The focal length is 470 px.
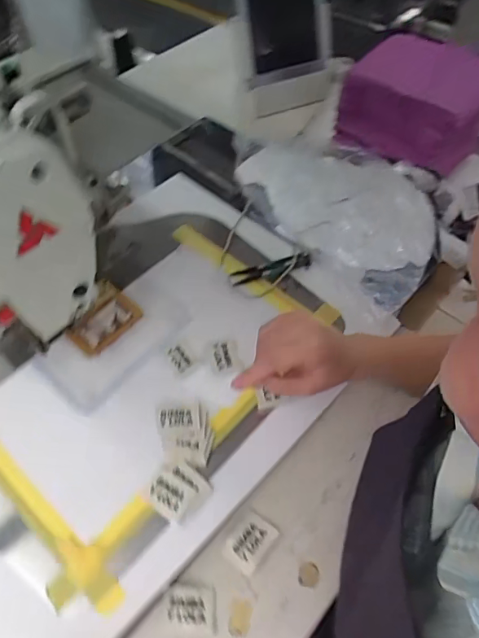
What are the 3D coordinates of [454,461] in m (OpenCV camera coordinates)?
(0.129, 0.085, 0.282)

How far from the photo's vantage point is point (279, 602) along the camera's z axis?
0.411m

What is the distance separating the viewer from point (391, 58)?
0.663 metres

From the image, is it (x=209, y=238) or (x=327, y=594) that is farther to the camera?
(x=209, y=238)

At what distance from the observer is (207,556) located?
0.425 meters

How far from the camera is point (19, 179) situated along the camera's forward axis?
1.059 ft

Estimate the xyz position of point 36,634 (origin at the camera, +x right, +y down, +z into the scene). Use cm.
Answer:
(-16.4, 25.5, 38.0)

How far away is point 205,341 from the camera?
54.3 cm

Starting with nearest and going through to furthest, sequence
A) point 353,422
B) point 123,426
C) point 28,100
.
point 28,100, point 353,422, point 123,426

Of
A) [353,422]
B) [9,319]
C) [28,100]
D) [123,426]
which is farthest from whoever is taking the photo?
[123,426]

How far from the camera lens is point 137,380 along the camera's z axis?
507mm

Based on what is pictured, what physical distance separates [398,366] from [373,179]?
0.299 meters

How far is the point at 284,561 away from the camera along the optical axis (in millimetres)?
428

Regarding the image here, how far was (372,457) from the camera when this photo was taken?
0.428 meters

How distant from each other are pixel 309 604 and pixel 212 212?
486 millimetres

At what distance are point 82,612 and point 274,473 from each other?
20.3 centimetres

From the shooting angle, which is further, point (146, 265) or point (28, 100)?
point (146, 265)

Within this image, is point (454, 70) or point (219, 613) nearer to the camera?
point (219, 613)

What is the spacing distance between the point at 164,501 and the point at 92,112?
619 millimetres

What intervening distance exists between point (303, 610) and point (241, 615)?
0.054 metres

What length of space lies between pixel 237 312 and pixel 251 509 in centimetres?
22.3

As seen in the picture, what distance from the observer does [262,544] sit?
43.3cm

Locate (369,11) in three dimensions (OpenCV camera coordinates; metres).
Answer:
(0.673, -1.593, 2.436)
